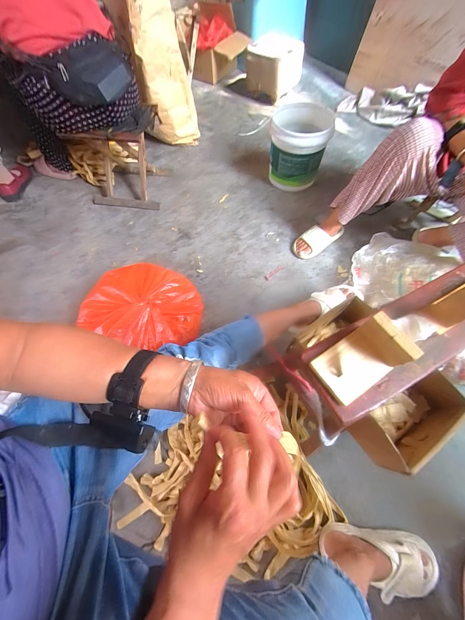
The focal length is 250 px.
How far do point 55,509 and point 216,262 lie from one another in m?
0.87

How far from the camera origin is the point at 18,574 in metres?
0.24

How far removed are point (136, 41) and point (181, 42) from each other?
0.66 meters

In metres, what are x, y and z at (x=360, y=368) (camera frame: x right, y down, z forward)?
(0.192, 0.088, 0.372)

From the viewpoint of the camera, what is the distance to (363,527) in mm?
622

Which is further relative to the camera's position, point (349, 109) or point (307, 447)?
point (349, 109)

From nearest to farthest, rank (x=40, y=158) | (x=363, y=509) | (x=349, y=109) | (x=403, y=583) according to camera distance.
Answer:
(x=403, y=583) → (x=363, y=509) → (x=40, y=158) → (x=349, y=109)

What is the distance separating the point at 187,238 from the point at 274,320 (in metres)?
0.63

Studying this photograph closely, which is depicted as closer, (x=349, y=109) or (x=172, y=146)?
(x=172, y=146)

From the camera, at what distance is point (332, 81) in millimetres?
1966

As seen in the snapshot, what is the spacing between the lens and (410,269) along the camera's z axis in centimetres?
87.0

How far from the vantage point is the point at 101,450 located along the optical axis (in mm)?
365

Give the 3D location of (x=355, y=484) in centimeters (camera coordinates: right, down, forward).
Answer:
(33.1, 47.0, 66.8)

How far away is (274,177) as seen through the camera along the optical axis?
1.21 meters

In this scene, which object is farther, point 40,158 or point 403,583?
point 40,158

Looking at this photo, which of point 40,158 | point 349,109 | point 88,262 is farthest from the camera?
point 349,109

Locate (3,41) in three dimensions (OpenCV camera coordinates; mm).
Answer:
(-655, -770, 711)

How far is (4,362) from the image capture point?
0.25m

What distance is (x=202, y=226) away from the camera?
3.696 ft

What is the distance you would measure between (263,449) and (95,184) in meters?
1.51

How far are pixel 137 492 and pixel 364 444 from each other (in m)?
0.59

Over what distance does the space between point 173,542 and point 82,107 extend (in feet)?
3.84

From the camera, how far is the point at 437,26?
142.4cm
